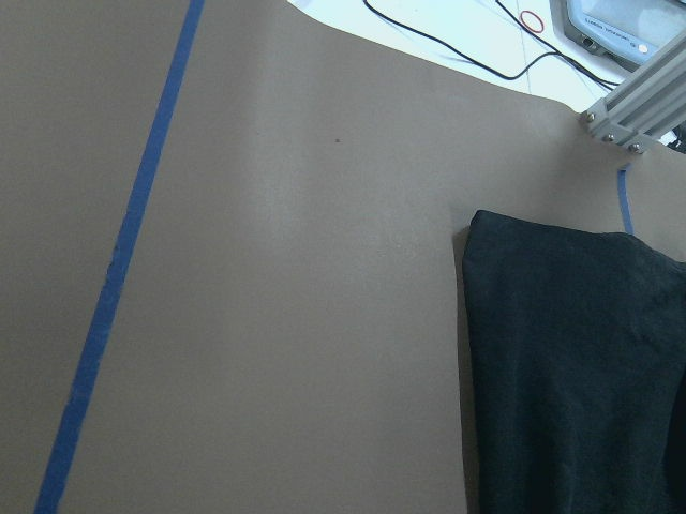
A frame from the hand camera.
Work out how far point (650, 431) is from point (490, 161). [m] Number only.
0.237

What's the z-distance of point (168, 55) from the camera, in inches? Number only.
13.7

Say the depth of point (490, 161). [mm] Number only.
419

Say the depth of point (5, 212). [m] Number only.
0.270

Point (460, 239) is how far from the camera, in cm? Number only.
37.4

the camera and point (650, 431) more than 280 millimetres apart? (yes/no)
yes

